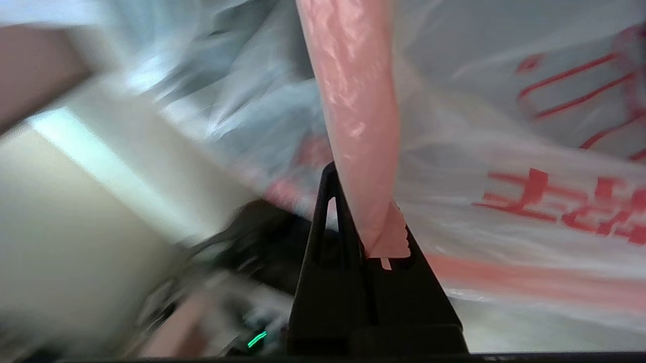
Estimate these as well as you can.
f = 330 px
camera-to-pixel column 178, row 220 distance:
103.4 cm
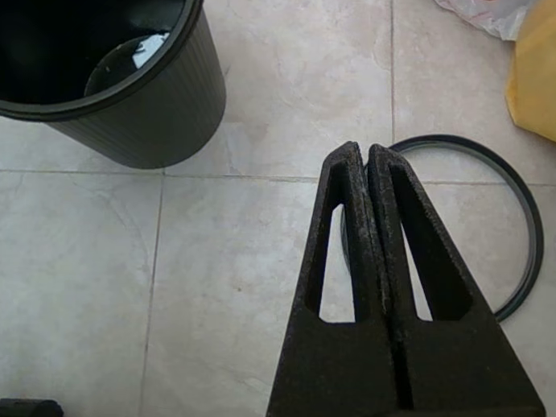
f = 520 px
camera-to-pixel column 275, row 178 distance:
69.0 cm
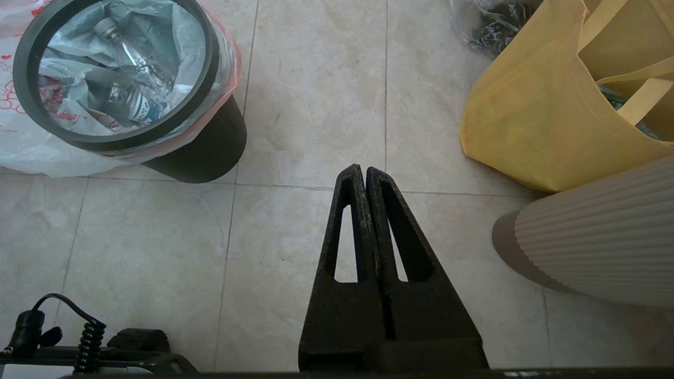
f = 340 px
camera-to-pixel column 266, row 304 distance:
63.7 cm
